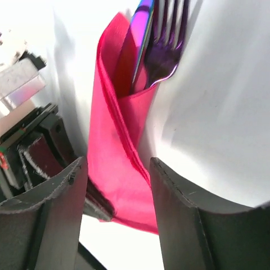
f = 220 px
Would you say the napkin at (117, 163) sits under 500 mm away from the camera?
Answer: yes
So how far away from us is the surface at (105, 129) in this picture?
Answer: It's roughly 181 mm from the lens.
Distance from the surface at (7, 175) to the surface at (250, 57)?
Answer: It's about 197 mm.
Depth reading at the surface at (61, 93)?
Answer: Depth: 225 mm.
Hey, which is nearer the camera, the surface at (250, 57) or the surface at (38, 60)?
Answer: The surface at (250, 57) sits closer.
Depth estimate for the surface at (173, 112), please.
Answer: Approximately 154 mm.
